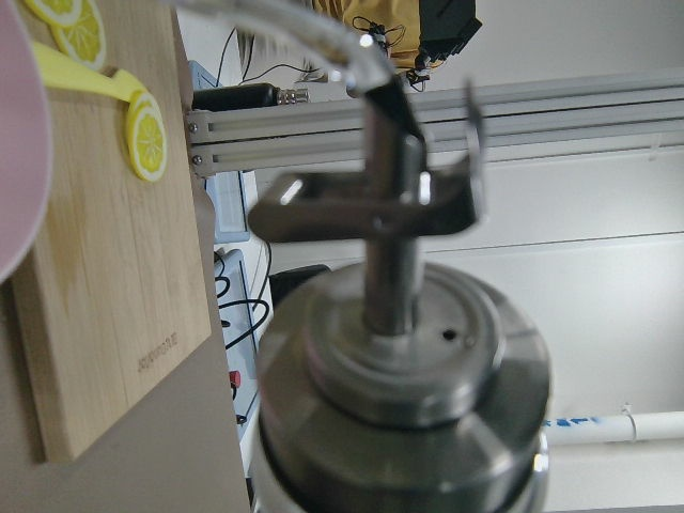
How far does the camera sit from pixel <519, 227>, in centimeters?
251.7
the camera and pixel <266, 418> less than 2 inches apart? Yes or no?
no
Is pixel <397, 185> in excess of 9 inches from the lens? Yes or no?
no
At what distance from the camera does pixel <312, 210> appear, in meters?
0.139
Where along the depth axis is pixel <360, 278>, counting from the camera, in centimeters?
15.4
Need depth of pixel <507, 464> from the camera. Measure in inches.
4.7
